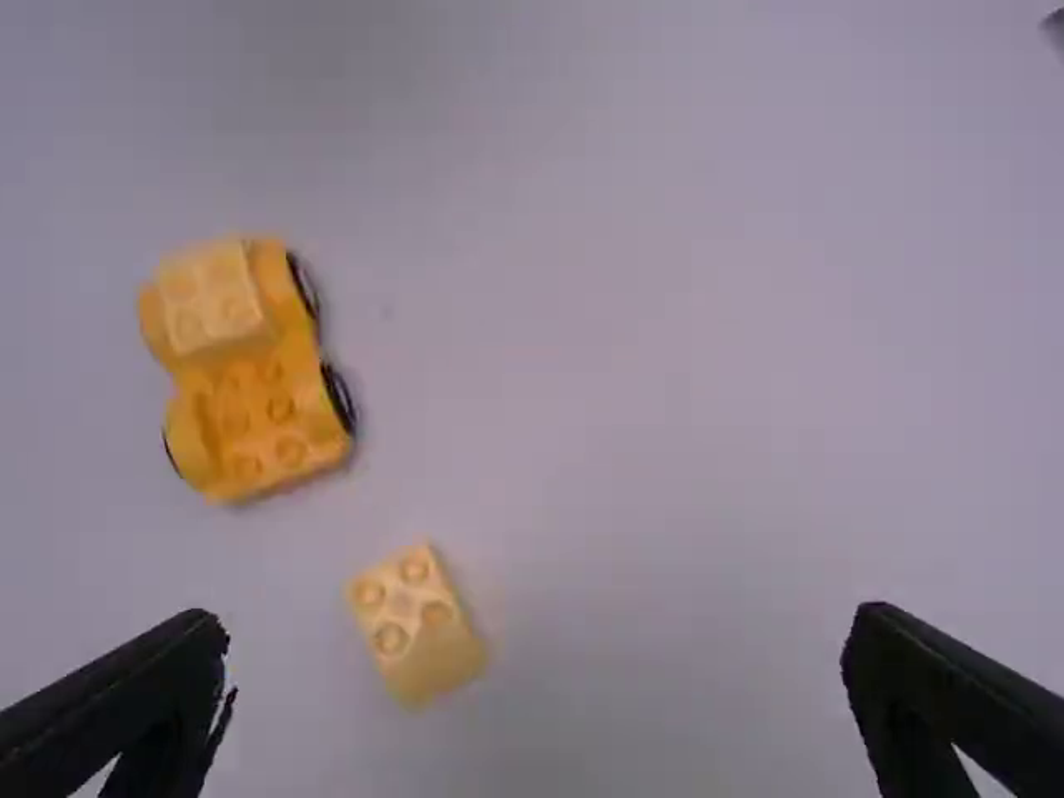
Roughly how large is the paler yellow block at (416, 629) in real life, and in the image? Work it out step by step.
Actual size ~ 4.9 cm
Edge pixels: (382, 563), (448, 690)
Size in pixels = sqrt((448 - 382)**2 + (690 - 563)**2) = 143 px
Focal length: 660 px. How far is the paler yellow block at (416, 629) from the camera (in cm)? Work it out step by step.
Depth = focal length * actual size / size in pixels = 660 * 4.9 / 143 = 22.6 cm
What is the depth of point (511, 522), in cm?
24.7
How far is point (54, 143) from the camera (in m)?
0.296
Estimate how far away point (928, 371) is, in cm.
26.9
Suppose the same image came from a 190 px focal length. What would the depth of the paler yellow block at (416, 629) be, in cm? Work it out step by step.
Depth = focal length * actual size / size in pixels = 190 * 4.9 / 143 = 6.5 cm
